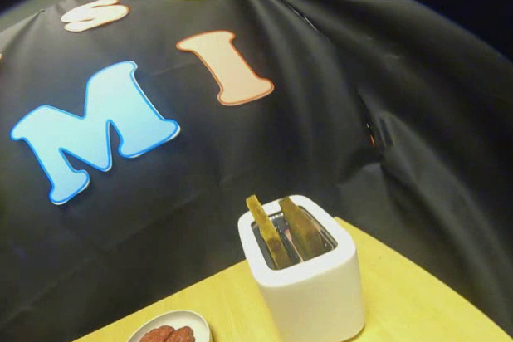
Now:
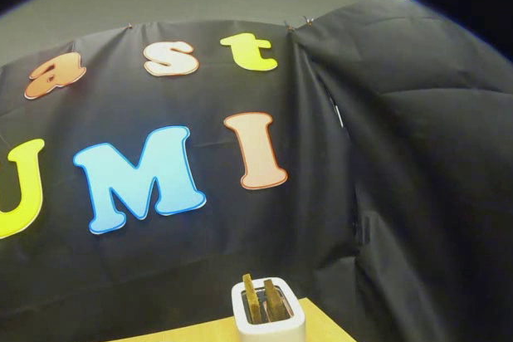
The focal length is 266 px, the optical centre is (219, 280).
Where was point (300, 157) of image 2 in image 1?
[281, 65]
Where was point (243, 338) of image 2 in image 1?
[266, 292]
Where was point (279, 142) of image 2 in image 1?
[250, 54]
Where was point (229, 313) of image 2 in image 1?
[242, 256]
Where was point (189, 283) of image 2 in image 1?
[189, 230]
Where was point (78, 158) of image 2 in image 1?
[16, 133]
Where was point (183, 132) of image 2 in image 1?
[128, 66]
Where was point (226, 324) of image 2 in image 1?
[242, 271]
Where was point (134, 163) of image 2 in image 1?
[80, 114]
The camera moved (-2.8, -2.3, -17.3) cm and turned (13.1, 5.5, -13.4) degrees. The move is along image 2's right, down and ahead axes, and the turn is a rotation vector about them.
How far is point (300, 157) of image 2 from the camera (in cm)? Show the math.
In image 1: (281, 65)
Lens distortion: too large to triangulate
Depth by eye ≈ 82.8 cm
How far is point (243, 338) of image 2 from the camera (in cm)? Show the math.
In image 1: (266, 292)
Lens distortion: too large to triangulate
Depth by eye ≈ 44.8 cm
